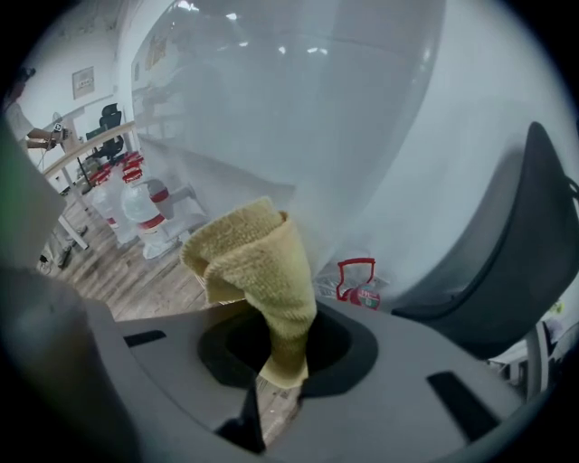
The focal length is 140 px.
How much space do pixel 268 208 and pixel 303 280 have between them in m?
0.05

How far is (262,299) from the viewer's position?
0.07m

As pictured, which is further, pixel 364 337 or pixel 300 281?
pixel 300 281

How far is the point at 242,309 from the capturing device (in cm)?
7.5

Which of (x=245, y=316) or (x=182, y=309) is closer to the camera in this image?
(x=245, y=316)

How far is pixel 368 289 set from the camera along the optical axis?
264 millimetres

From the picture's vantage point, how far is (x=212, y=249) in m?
0.07

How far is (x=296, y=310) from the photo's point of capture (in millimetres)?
72

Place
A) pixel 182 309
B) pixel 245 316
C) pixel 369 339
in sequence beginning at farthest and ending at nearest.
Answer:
pixel 182 309
pixel 245 316
pixel 369 339

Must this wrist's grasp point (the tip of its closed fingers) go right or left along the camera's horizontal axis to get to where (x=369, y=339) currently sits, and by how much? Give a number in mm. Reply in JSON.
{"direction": "right", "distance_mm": 42}

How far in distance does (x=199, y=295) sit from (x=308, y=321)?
0.77 metres

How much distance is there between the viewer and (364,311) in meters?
0.07

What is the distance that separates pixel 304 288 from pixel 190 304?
0.79 meters

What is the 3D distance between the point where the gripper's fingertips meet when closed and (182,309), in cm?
77.0

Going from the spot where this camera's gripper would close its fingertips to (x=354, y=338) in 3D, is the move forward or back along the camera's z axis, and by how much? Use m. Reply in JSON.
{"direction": "back", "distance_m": 0.056}

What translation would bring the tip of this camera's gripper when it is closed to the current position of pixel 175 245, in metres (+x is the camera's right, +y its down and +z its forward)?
(-0.757, 0.050, 0.638)

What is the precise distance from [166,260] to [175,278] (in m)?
0.15

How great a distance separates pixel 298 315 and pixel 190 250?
74 millimetres

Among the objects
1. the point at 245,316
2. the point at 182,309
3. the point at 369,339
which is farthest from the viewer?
the point at 182,309

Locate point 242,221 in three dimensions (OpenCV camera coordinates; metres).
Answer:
(-0.026, -0.005, 0.071)

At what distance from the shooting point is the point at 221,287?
0.08 meters

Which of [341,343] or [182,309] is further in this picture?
[182,309]

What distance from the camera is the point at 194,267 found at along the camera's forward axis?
0.248 feet

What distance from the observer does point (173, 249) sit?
72.4 cm

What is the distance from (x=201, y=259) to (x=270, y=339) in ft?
0.23

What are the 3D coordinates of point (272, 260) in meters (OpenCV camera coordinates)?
(-0.010, 0.016, 0.068)

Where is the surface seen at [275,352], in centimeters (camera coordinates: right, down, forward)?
(-1.2, 9.0, 8.1)
